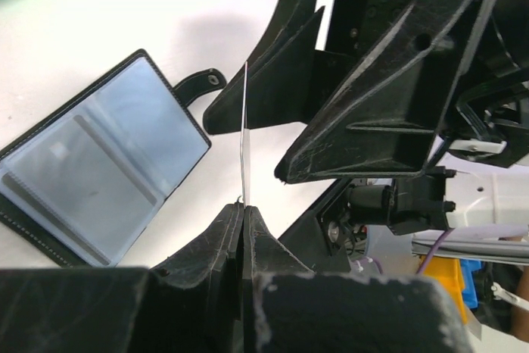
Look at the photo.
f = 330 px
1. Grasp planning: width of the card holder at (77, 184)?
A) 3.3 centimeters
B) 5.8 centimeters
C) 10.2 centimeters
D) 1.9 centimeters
C) 10.2 centimeters
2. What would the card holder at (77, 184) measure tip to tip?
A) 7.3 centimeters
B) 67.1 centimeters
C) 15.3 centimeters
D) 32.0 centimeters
C) 15.3 centimeters
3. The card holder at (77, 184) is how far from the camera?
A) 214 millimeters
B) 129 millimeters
A) 214 millimeters
